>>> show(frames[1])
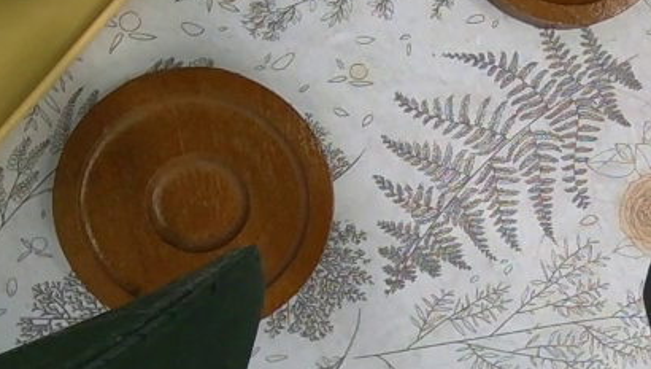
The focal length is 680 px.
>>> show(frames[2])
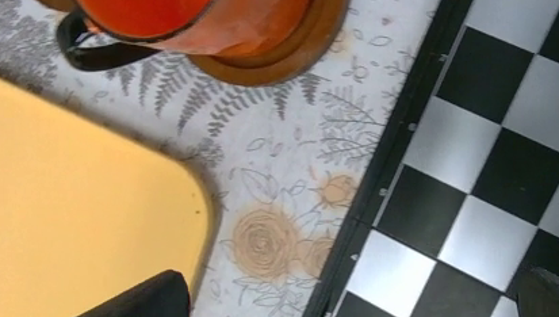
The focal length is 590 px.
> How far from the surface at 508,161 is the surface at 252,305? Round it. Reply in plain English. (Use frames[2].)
I'd say 17 cm.
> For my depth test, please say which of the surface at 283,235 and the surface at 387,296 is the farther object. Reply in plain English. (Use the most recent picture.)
Looks like the surface at 283,235.
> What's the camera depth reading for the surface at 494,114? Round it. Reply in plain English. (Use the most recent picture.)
Maybe 27 cm.
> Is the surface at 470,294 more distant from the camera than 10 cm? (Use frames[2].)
yes
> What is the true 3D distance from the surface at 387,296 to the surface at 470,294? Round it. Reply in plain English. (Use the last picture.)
Around 4 cm.
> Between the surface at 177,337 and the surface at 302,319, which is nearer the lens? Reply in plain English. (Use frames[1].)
the surface at 177,337
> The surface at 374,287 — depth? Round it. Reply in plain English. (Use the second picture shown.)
It's 29 cm away.
